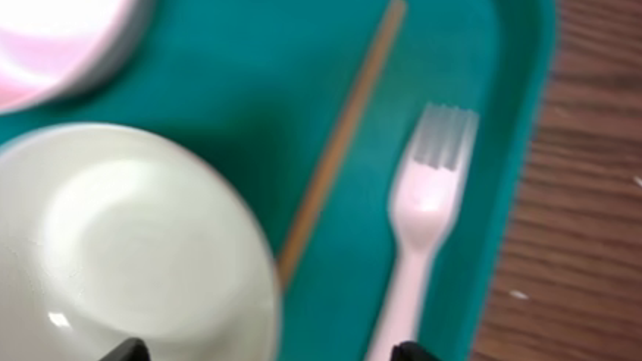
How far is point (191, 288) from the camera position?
0.199 meters

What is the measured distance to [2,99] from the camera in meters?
0.172

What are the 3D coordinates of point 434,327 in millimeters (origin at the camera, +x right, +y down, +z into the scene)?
(45, 59, 195)

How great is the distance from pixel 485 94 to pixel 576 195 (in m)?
0.057

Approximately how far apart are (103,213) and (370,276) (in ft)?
0.381

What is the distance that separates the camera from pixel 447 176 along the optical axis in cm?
19.1

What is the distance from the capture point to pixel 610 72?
0.204 metres

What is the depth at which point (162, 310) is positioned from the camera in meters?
0.199

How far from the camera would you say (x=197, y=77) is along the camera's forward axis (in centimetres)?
19.7

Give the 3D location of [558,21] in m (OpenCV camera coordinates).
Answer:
(0.094, -0.064, 0.203)

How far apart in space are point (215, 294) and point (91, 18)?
0.127 metres

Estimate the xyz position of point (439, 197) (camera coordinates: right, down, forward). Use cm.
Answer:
(4.5, 0.7, 19.0)

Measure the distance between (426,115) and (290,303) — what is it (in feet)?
0.315

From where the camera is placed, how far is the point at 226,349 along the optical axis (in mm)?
192

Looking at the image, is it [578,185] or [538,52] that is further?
[578,185]

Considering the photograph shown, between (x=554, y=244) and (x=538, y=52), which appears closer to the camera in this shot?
(x=538, y=52)

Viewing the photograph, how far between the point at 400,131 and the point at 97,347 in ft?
0.514

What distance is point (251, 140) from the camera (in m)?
0.199

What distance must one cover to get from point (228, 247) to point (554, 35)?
0.149 m

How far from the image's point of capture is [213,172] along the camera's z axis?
0.640ft

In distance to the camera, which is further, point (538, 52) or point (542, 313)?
point (542, 313)
